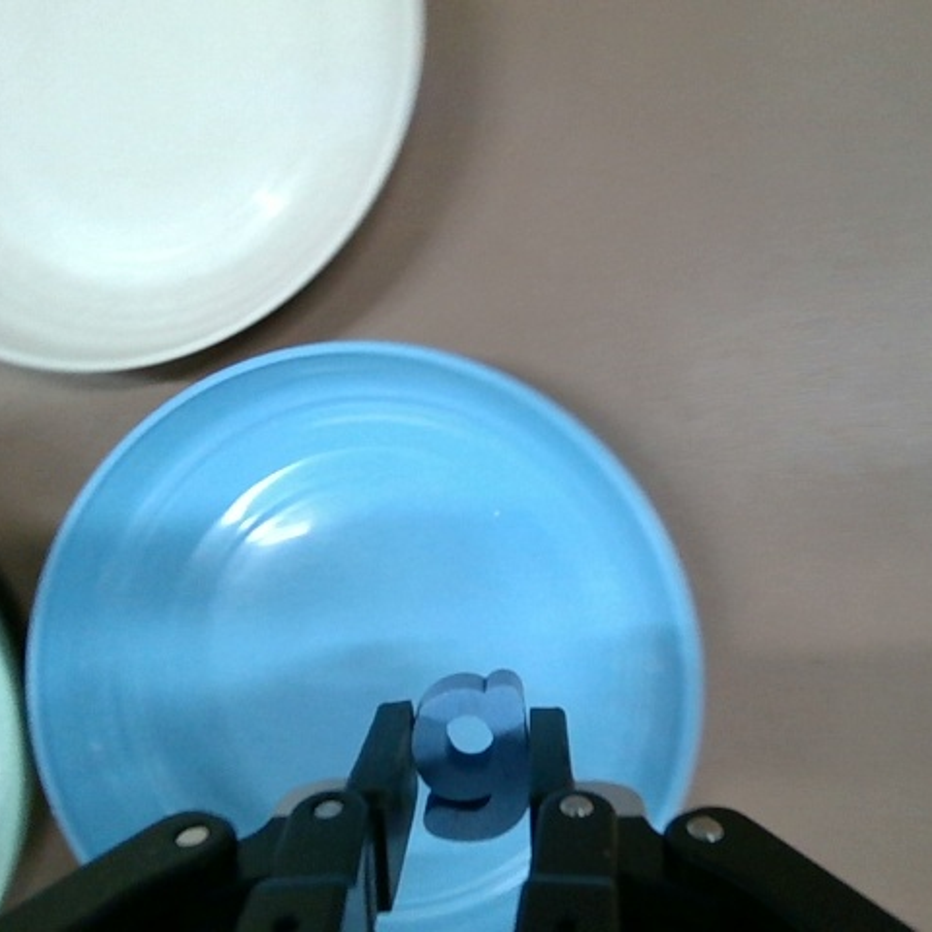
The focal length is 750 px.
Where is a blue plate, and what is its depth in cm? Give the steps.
Pixel: (342, 525)
Endpoints: (36, 610), (682, 573)
Size in pixels = sqrt((682 - 36)**2 + (610 - 573)**2) = 647 px
Physical size ~ 20.6 cm
Depth = focal length * physical size / size in pixels = 750 * 20.6 / 647 = 23.9 cm
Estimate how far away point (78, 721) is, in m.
0.245
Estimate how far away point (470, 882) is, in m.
0.235
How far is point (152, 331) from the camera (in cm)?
25.1
